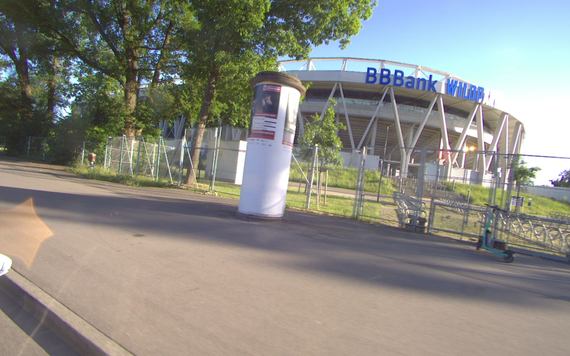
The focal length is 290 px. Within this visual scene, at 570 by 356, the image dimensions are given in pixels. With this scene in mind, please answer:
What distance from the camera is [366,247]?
653 centimetres

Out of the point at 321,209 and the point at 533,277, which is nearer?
the point at 533,277

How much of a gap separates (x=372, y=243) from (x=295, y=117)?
13.1 feet

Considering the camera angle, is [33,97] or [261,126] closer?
[261,126]

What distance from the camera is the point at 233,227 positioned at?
7052mm

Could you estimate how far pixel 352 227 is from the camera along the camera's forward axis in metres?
9.01

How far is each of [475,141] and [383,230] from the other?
8361cm

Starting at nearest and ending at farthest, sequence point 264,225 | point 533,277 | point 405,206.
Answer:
1. point 533,277
2. point 264,225
3. point 405,206

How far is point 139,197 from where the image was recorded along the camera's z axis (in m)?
10.5

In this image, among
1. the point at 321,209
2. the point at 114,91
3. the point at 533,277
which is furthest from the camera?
the point at 114,91

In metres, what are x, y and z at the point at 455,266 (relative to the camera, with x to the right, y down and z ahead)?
(3.31, 1.52, 5.74)

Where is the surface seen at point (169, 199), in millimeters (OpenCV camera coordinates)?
(-4271, 489, 10719)

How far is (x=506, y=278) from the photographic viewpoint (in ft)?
17.4

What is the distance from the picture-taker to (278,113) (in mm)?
8072

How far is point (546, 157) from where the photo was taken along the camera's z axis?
8.09 metres

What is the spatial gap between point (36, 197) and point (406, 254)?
9.93 meters

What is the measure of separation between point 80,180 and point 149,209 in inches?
325

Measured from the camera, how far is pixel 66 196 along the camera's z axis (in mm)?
8964

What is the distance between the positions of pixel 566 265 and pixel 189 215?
9.85 m

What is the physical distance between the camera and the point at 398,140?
2305 inches

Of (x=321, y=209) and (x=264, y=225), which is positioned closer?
(x=264, y=225)

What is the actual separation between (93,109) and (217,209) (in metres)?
33.4

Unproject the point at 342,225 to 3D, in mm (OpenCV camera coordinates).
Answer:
(1774, 1203, 9191)
